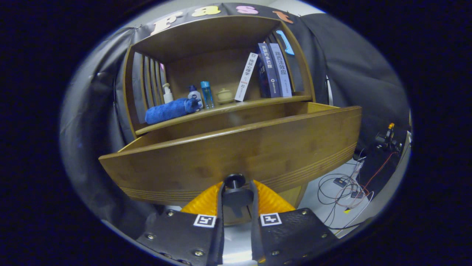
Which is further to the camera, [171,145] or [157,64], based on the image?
[157,64]

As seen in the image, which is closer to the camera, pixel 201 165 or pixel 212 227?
pixel 212 227

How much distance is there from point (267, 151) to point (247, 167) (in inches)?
1.35

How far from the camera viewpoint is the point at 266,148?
0.14m

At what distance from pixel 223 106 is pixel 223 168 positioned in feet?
0.88

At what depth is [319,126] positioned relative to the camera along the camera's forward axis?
14.2cm

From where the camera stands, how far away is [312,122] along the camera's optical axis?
139 millimetres

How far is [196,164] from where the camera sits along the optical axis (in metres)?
0.14

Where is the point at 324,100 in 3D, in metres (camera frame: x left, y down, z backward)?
(-0.777, -0.386, -0.833)

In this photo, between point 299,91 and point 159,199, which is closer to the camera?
point 159,199

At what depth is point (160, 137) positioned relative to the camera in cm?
35.7

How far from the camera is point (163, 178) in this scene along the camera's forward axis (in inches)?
5.75

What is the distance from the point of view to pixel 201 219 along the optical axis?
0.06 m

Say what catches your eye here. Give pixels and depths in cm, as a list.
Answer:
- small pot (225,96): 48.9 cm
- dark round knob (235,181): 14.3 cm
- rolled blue towel (170,110): 30.8 cm
- drawer (236,153): 14.2 cm

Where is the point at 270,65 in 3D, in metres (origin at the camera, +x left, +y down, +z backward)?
(-0.116, -0.302, -0.350)

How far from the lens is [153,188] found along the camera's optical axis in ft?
0.50

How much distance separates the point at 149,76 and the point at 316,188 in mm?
1233

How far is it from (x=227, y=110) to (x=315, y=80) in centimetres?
87.0
